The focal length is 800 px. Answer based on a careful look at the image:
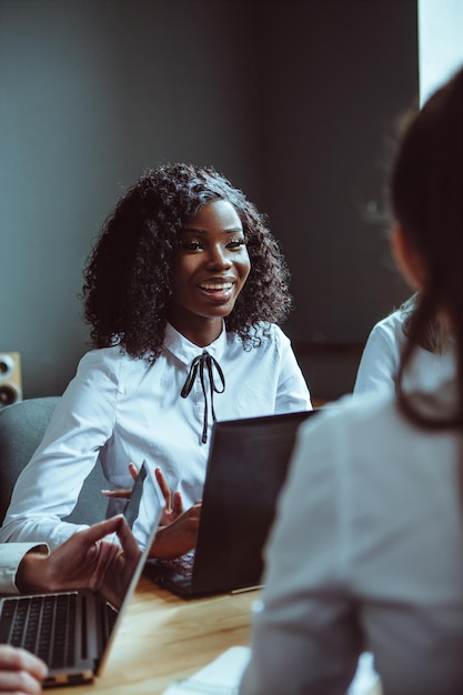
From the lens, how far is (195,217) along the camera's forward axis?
173 cm

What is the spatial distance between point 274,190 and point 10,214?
134cm

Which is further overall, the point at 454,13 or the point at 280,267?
the point at 454,13

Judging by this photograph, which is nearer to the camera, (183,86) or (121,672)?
(121,672)

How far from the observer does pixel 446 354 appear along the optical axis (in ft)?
4.84

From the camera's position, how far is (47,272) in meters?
3.54

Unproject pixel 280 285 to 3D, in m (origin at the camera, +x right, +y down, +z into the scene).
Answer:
(0.12, -0.15, 2.00)

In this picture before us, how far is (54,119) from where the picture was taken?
355cm

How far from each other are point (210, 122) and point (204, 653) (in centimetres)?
333

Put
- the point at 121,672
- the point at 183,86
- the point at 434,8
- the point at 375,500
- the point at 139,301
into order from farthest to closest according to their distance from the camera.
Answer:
the point at 183,86 → the point at 434,8 → the point at 139,301 → the point at 121,672 → the point at 375,500

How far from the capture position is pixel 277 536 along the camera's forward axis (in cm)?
55

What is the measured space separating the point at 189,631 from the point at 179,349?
762mm

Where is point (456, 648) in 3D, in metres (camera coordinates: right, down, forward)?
(0.15, 0.20, 0.54)

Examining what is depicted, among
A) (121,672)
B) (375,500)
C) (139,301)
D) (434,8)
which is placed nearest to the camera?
(375,500)

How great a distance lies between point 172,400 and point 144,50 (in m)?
2.58

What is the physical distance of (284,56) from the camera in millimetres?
3941

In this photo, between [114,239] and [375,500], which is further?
[114,239]

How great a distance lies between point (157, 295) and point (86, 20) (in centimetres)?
237

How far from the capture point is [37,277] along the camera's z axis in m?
3.52

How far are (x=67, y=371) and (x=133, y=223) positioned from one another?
6.36 ft

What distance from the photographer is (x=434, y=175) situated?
20.9 inches

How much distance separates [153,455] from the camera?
5.40 ft

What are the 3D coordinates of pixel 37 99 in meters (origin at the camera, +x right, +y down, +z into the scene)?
(-0.85, -1.09, 3.50)
